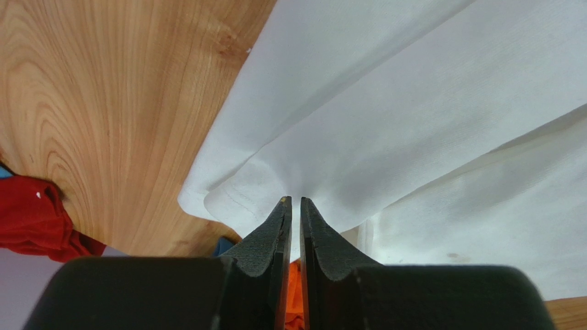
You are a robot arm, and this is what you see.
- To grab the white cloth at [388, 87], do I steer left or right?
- Right
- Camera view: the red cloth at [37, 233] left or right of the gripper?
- Left
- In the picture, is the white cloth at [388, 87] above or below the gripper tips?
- Above
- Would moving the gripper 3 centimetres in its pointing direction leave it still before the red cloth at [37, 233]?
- Yep
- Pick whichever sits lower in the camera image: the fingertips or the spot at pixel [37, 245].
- The spot at pixel [37, 245]
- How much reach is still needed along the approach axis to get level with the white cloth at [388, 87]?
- 1.0 centimetres
